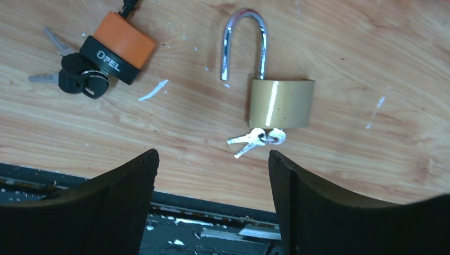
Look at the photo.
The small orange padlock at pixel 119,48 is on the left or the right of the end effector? left
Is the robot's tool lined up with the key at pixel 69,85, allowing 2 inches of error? no
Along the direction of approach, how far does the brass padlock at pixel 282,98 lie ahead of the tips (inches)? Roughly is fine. around 3 inches
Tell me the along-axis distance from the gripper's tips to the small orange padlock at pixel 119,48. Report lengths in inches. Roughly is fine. around 3 inches
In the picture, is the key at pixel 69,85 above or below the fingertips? above
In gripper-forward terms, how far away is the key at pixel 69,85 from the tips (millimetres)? around 63 millimetres
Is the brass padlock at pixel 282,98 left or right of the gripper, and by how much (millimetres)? right by 65 millimetres
